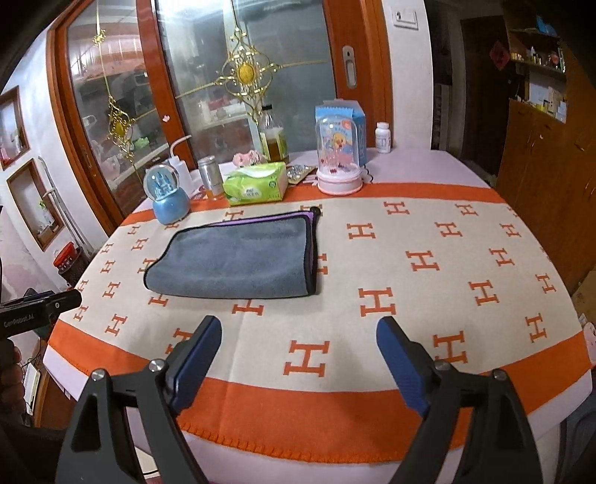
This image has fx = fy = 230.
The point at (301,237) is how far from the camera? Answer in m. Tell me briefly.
Along the camera's viewing axis, the point at (301,237) is 0.38 metres out.
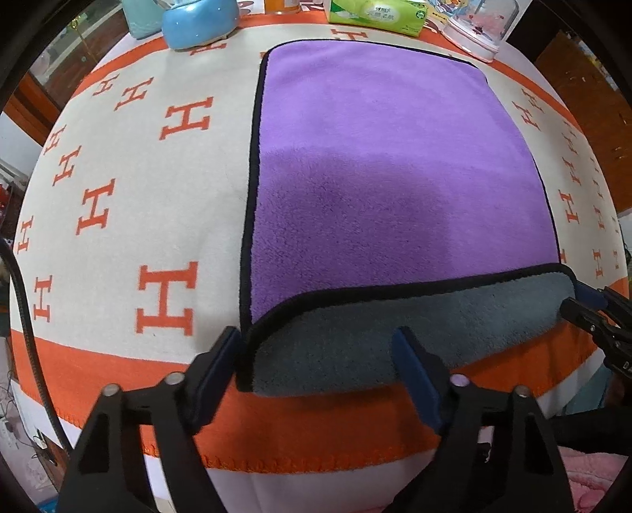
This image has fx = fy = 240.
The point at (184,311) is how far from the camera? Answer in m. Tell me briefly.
Along the camera's viewing axis, the point at (184,311) is 0.13 metres out.
